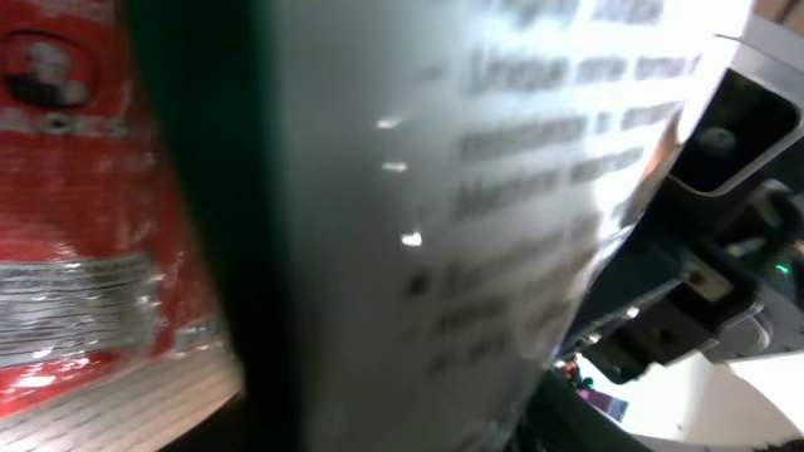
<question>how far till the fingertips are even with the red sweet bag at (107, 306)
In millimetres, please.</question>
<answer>25 millimetres ahead.</answer>
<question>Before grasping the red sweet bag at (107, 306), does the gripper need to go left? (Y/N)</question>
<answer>Y</answer>
